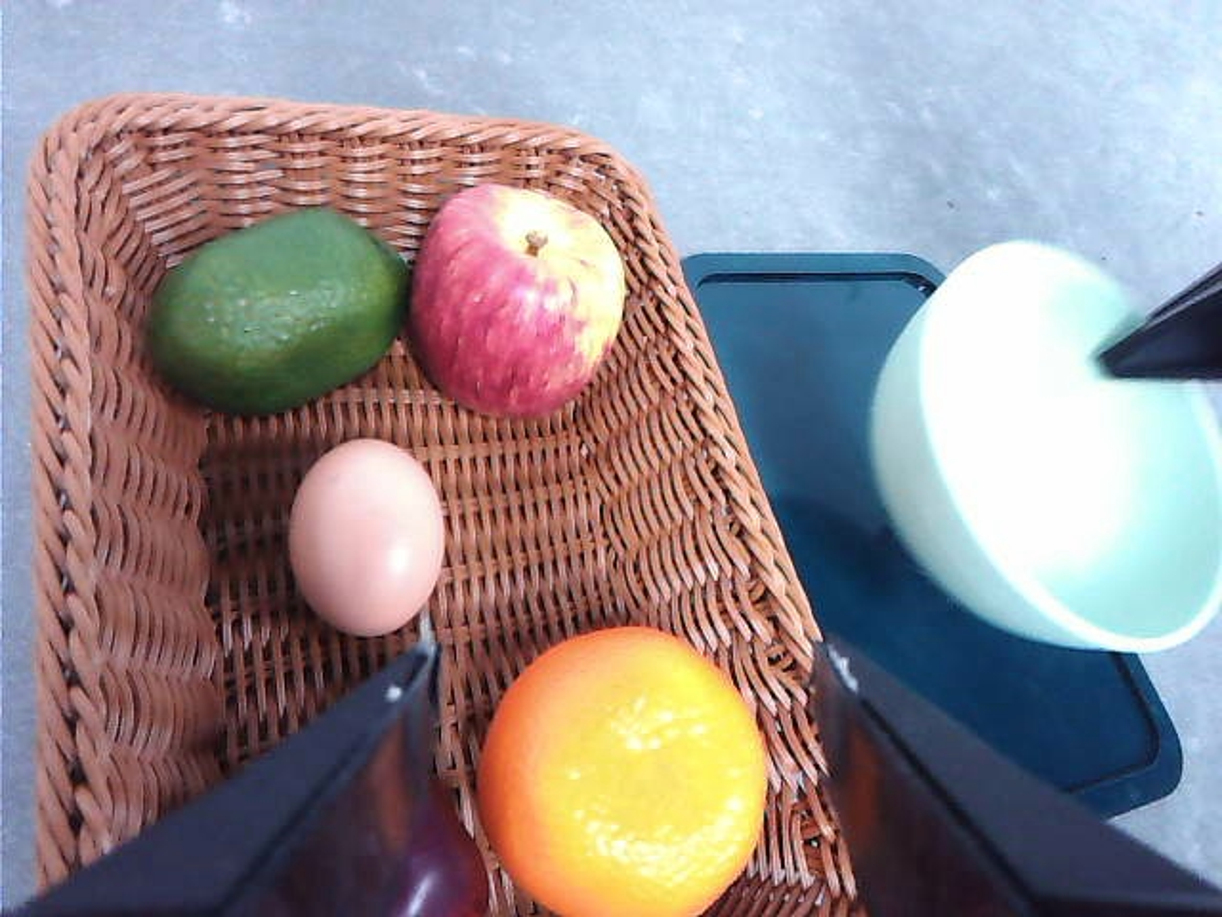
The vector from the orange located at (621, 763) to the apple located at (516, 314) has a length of 13.5 centimeters.
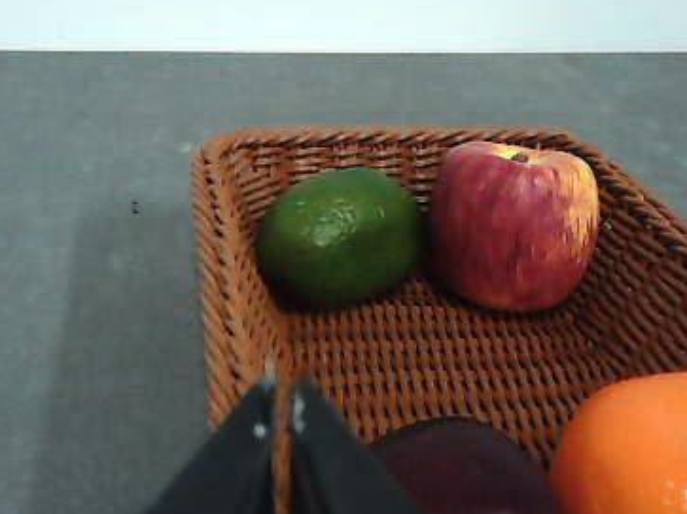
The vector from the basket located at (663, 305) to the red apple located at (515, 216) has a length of 6.5 centimeters.
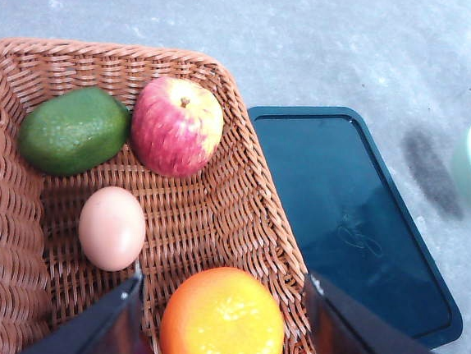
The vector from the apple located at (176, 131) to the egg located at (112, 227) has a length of 8.1 centimeters.
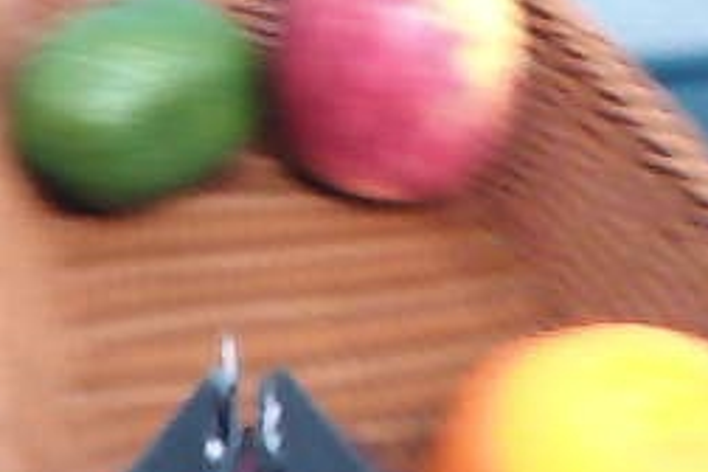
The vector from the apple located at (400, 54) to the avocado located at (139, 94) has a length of 7.0 centimeters.
